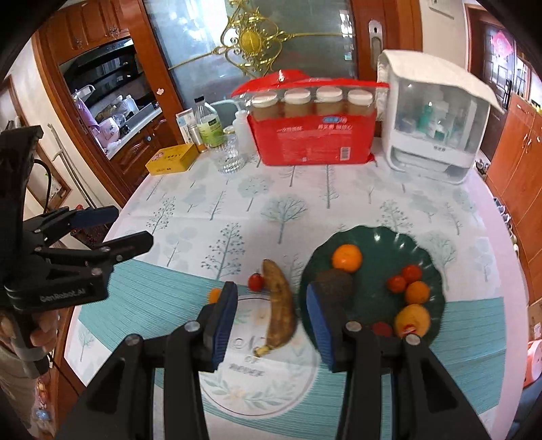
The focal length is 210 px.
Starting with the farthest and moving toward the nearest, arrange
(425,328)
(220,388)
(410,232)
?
(410,232)
(220,388)
(425,328)

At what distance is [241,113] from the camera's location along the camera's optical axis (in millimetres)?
496

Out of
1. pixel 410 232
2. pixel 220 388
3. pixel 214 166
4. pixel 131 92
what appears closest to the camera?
pixel 220 388

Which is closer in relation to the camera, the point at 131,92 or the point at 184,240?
the point at 184,240

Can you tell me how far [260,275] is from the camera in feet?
1.063

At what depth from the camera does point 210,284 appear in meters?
0.353

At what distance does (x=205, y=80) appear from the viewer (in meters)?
0.525

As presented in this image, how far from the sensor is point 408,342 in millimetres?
62

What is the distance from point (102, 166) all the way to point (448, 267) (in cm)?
160.1

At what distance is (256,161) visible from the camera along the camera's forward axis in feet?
1.799

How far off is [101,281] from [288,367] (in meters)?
0.262

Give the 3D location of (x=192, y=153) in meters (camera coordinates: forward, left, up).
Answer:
(0.613, 0.262, 0.262)

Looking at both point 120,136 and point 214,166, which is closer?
point 214,166

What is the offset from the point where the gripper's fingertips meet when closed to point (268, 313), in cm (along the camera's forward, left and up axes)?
(17.6, 0.7, -8.9)

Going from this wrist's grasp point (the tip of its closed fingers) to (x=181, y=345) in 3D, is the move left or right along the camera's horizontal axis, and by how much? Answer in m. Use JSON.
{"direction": "left", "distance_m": 0.035}

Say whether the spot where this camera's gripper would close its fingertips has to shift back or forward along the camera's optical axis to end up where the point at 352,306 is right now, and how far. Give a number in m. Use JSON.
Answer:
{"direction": "forward", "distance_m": 0.149}

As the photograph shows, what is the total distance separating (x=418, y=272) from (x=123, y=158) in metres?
1.680

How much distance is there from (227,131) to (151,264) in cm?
43.8

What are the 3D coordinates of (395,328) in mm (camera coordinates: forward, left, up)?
(228, -172, -133)

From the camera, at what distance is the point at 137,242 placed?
140 mm

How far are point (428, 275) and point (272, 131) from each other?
1.365 ft

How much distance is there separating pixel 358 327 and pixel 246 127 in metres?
0.563

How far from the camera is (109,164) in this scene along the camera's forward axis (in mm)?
984

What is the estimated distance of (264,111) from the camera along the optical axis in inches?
14.88

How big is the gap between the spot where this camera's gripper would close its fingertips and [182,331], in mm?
69

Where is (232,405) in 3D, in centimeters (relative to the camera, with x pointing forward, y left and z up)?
(22.3, 5.9, -25.5)

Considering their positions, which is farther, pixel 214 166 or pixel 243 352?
pixel 214 166
